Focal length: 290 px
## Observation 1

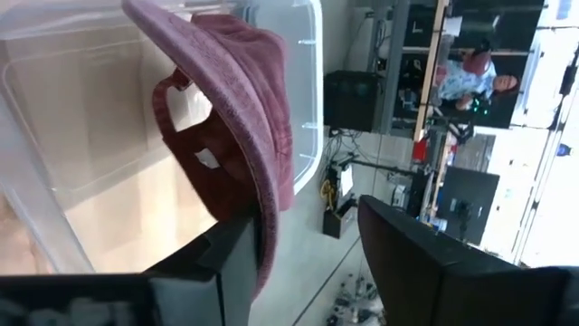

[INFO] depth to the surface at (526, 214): 4.10 meters
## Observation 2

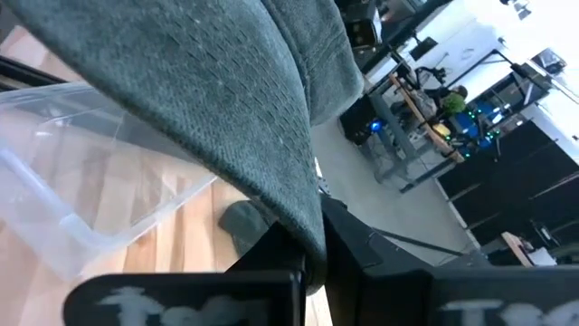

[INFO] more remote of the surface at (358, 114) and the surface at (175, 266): the surface at (358, 114)
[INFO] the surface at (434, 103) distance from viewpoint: 3.52 meters
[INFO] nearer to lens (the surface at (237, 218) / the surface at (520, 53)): the surface at (237, 218)
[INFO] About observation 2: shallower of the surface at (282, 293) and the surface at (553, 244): the surface at (282, 293)
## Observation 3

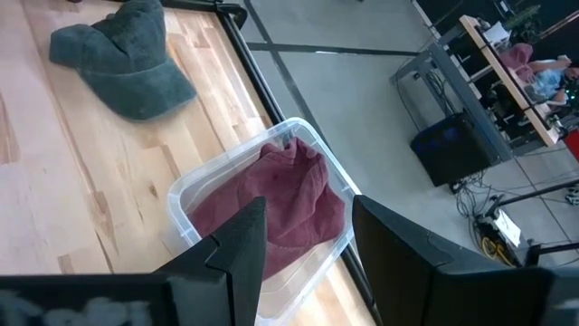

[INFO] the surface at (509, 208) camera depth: 3.03 meters
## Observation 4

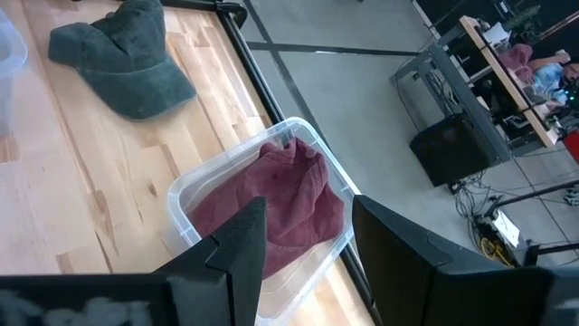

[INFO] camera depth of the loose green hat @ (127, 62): 0.44 meters
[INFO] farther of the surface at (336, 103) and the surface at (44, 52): the surface at (336, 103)
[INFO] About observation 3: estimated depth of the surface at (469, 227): 2.69 meters
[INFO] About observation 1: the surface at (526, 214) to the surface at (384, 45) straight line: 3.31 meters
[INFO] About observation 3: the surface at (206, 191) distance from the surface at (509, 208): 3.62 meters
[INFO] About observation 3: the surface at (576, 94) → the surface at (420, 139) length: 1.31 meters
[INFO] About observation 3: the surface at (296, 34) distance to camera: 2.44 meters
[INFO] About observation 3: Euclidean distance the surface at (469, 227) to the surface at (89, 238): 3.06 meters
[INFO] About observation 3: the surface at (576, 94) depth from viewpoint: 2.47 meters
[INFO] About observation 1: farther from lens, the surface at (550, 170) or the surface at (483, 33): the surface at (550, 170)
